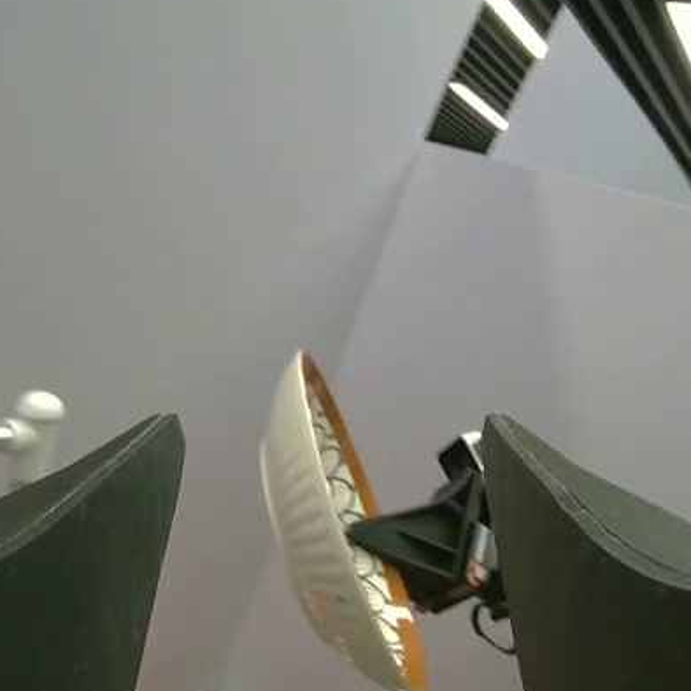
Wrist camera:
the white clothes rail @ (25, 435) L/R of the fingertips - Left.
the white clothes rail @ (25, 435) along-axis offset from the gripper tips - 0.18 m.
